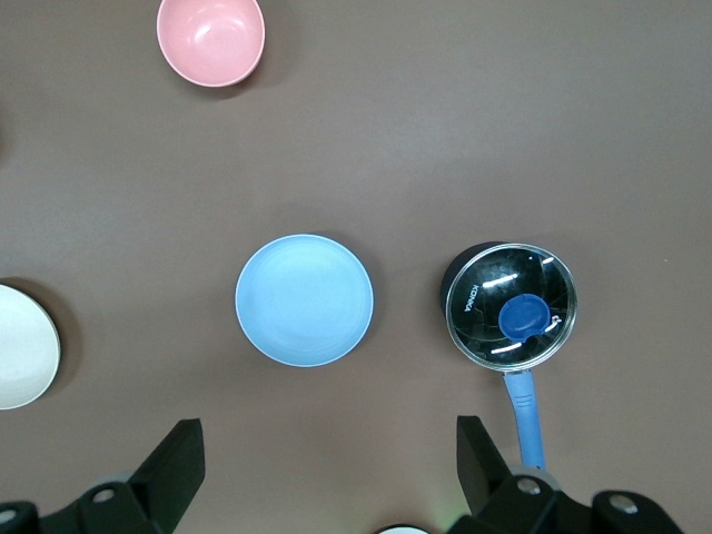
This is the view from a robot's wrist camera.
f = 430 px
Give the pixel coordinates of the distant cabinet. distant cabinet not visible
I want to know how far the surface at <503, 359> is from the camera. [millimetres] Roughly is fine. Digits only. 545
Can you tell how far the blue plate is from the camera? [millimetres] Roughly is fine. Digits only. 647
